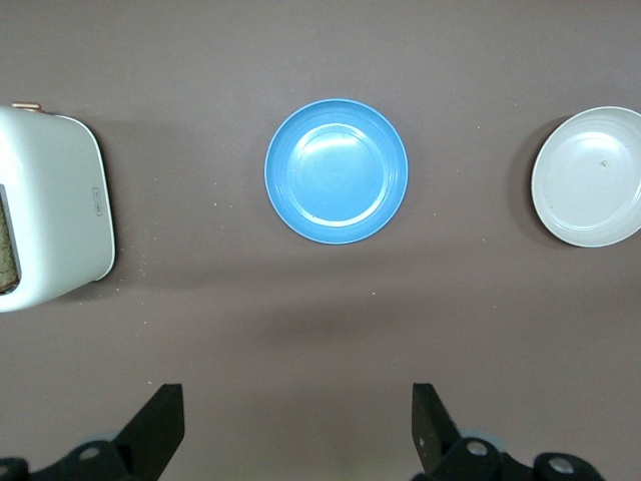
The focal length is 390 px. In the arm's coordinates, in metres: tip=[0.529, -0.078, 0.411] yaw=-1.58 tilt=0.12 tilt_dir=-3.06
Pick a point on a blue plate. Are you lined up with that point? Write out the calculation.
Blue plate: pixel (337, 157)
Spot straight below the gripper: (313, 228)
Offset right in the picture: about 0.036 m
Offset up in the picture: about 0.099 m
Picture right, in the arm's axes = (cos(yaw), sin(yaw)) = (cos(-1.58), sin(-1.58)) = (-0.009, -1.000)
Picture up, in the arm's axes = (-sin(yaw), cos(yaw)) = (1.000, -0.009)
Move = offset right * picture right + offset up * picture up = 0.036 * (-0.009, -1.000) + 0.099 * (1.000, -0.009) = (0.099, -0.037) m
New position = tip + move = (0.529, -0.078) + (0.099, -0.037) = (0.628, -0.115) m
Length of the move = sqrt(0.099^2 + (-0.037)^2) = 0.106 m
Lined up (within 0.02 m)? 0.106 >= 0.02, so no
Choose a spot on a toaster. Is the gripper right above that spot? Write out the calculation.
Toaster: pixel (58, 243)
Spot straight below the gripper: (313, 228)
Offset right in the picture: about -0.288 m
Offset up in the picture: about 0.011 m (as if seen from straight overhead; perspective puts the point's pixel below the landing spot)
Picture right, in the arm's axes = (cos(yaw), sin(yaw)) = (cos(-1.58), sin(-1.58)) = (-0.009, -1.000)
Picture up, in the arm's axes = (-sin(yaw), cos(yaw)) = (1.000, -0.009)
Move = offset right * picture right + offset up * picture up = -0.288 * (-0.009, -1.000) + 0.011 * (1.000, -0.009) = (0.014, 0.288) m
New position = tip + move = (0.529, -0.078) + (0.014, 0.288) = (0.543, 0.210) m
Length of the move = sqrt(0.014^2 + 0.288^2) = 0.288 m
Lined up (within 0.02 m)? 0.288 >= 0.02, so no
